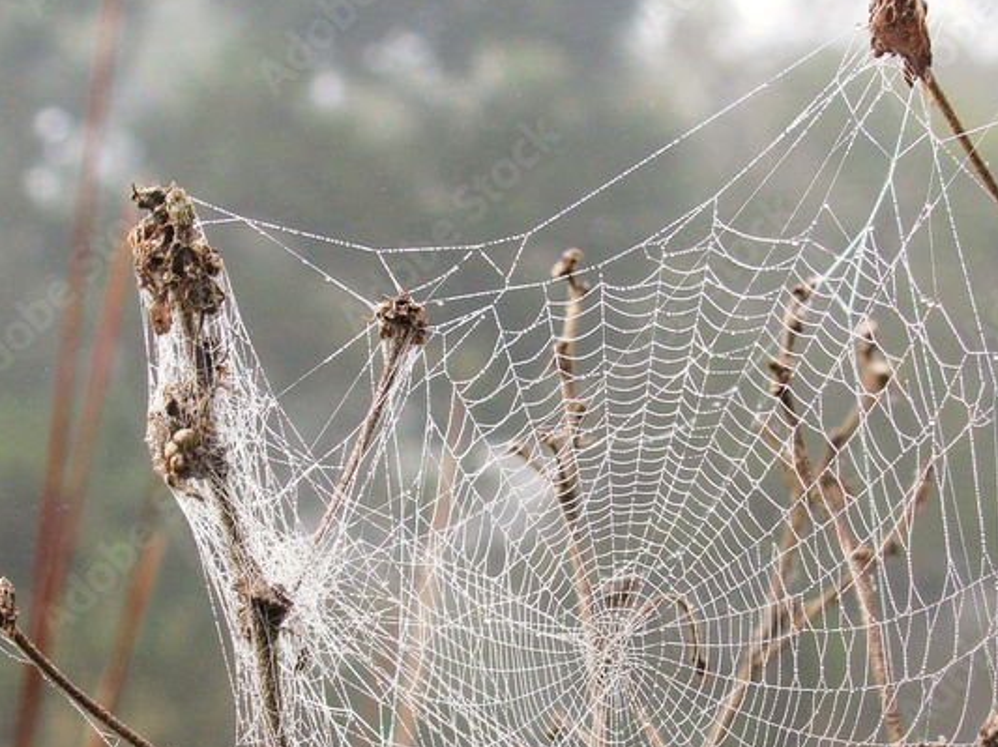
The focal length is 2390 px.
the brown branch seen at 399,343 observed depth (inches) = 19.1
the surface at 180,422 range from camera (inches) = 17.5
estimated depth of the surface at 603,399 (inches) = 30.3
